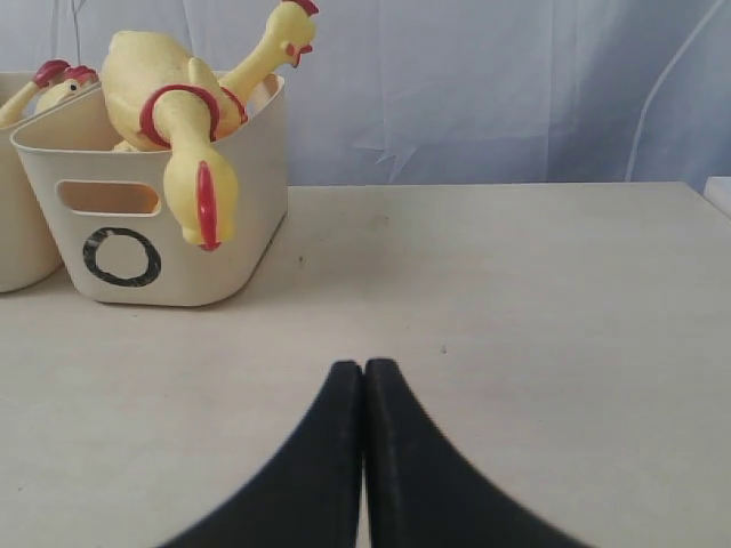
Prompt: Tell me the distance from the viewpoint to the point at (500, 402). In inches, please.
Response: 15.0 in

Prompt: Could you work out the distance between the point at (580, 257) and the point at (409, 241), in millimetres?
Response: 165 mm

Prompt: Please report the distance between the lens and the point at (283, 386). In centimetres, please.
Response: 39.9 cm

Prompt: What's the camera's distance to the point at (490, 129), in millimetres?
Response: 767 mm

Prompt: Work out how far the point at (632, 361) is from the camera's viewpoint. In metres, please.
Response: 0.413 m

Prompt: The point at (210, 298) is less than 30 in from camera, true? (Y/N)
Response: Y

